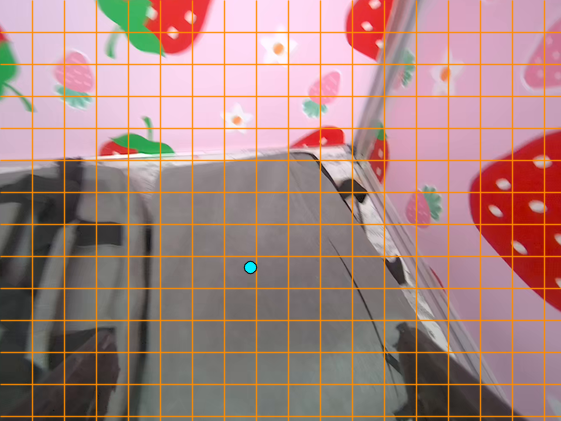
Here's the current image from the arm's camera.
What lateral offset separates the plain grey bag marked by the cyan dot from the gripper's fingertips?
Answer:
0.9 centimeters left
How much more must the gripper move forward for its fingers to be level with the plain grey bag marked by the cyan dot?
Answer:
20.9 centimeters
